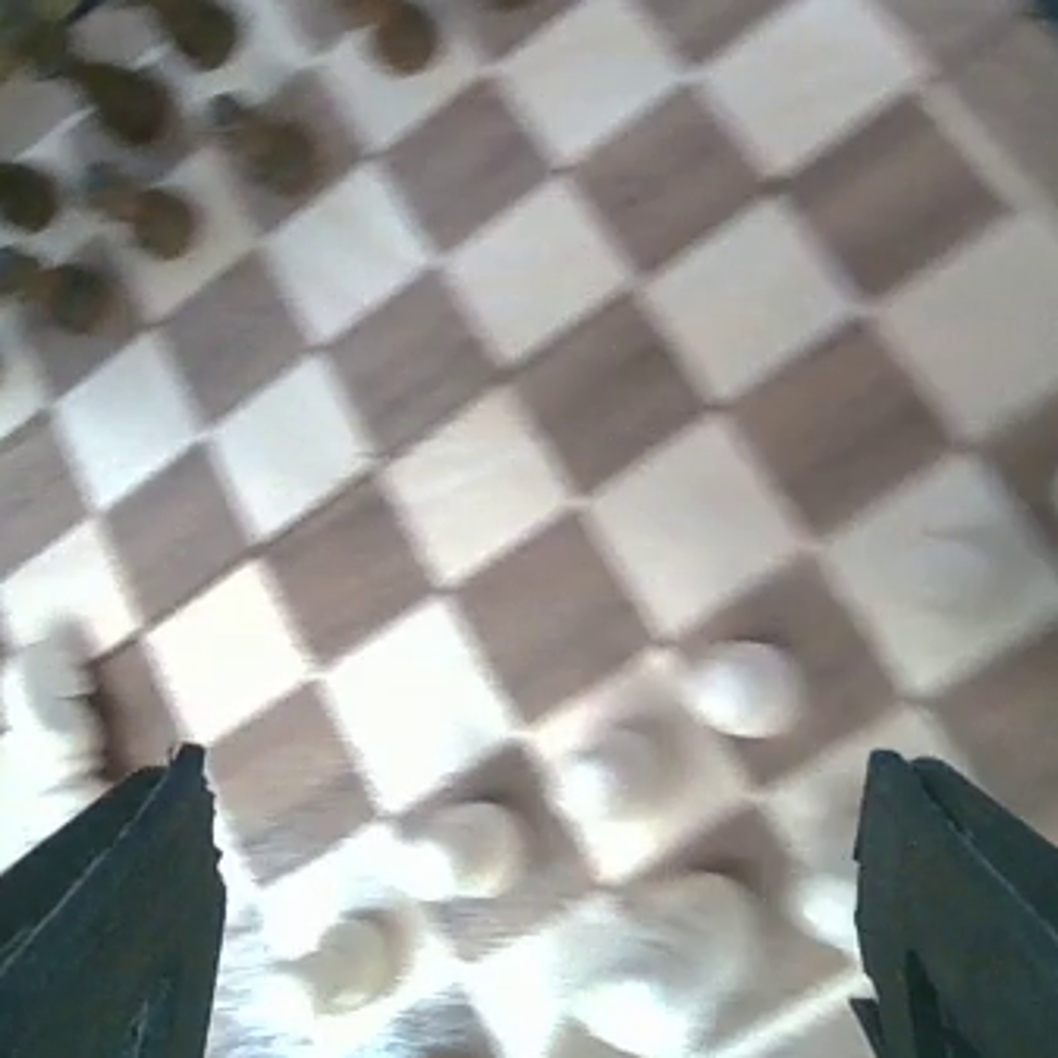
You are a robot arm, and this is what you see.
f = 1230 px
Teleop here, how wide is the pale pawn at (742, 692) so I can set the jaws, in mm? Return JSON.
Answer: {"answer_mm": 19}
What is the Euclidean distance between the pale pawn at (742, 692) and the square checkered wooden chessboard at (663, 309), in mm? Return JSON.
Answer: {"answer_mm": 70}
